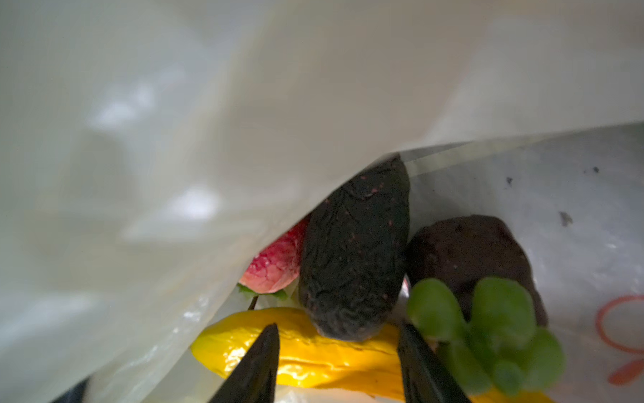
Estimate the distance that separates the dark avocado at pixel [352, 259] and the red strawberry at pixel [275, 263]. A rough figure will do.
Approx. 4 centimetres
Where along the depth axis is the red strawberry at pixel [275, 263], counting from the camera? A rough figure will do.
Approx. 11 centimetres
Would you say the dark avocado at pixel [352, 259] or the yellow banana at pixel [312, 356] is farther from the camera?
The yellow banana
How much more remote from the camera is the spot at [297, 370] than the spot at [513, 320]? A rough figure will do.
Approx. 4 centimetres
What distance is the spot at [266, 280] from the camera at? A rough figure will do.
Approx. 12 centimetres
